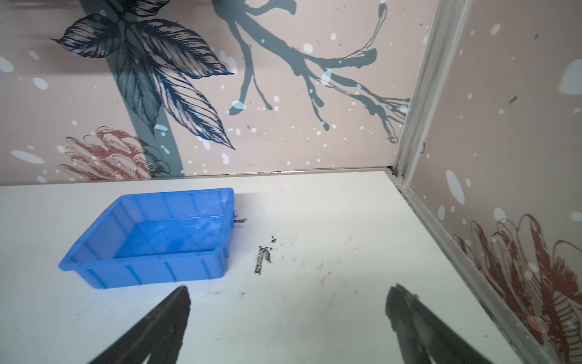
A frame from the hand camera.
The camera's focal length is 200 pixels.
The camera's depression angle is 35°.
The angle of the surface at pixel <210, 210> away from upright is 5°.
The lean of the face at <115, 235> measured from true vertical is 3°.
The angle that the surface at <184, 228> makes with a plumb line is 87°.
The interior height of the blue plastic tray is 0.055 m.
